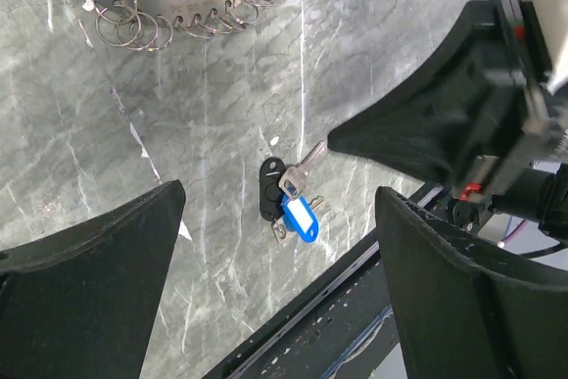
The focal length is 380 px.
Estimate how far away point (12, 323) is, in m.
0.061
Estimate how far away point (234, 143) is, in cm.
26.2
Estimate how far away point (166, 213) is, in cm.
13.2
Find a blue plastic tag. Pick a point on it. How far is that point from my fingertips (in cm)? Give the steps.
Where the fingertips would meet: at (277, 192), depth: about 14.9 cm
Blue plastic tag: at (299, 217), depth: about 29.7 cm
Forward = object depth - fingertip depth = 29.7 - 14.9 = 14.8 cm
Right of the fingertips: about 1.1 cm
Down from the fingertips: about 3.8 cm
Total distance = sqrt(forward^2 + right^2 + down^2) = sqrt(14.8^2 + 1.1^2 + 3.8^2) = 15.3 cm
